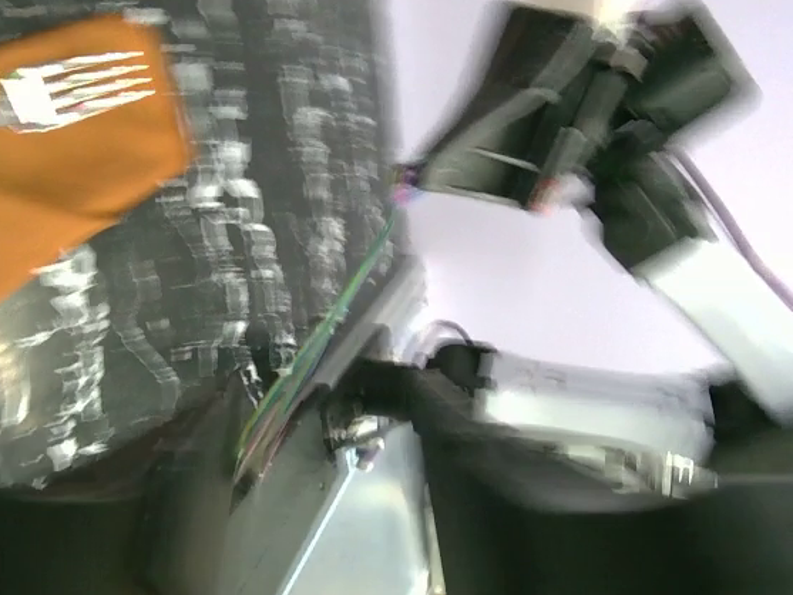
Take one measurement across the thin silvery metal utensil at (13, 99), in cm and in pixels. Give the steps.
Real span ~ 2.3 cm
Opposite edges: (9, 76), (20, 132)
Span in the image = sqrt((20 - 9)**2 + (132 - 76)**2) = 57 px
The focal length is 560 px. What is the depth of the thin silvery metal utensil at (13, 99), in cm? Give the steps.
Distance = focal length * real span / span in the image = 560 * 2.3 / 57 = 22.6 cm
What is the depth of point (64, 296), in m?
0.271
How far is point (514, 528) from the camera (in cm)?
6.4
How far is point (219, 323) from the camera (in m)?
0.391
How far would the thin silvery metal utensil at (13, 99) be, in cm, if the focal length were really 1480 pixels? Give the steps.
Distance = focal length * real span / span in the image = 1480 * 2.3 / 57 = 59.7 cm
